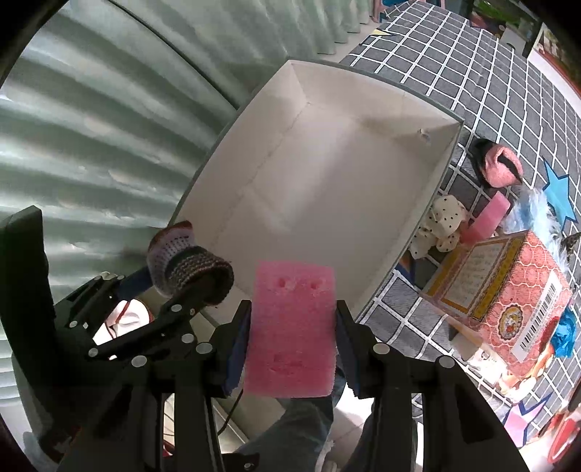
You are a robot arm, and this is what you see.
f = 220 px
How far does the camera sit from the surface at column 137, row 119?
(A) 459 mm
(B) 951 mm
(A) 459 mm
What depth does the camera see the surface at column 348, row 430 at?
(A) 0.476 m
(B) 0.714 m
(B) 0.714 m
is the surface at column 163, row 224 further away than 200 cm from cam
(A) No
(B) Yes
(A) No
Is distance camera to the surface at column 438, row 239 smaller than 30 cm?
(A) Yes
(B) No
(A) Yes
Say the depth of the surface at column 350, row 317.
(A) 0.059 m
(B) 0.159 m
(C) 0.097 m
(C) 0.097 m
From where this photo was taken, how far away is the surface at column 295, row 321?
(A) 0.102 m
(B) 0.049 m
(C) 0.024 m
(A) 0.102 m
